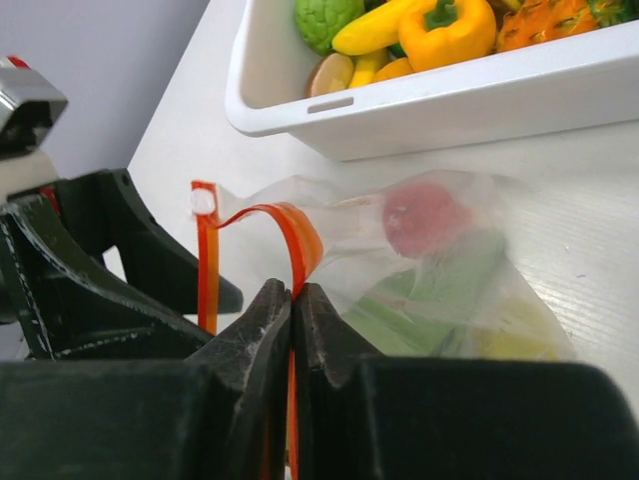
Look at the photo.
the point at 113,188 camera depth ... 26.4 cm
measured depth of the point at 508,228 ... 37.8 cm
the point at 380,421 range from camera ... 3.6 cm
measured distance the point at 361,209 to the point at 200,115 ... 31.3 cm
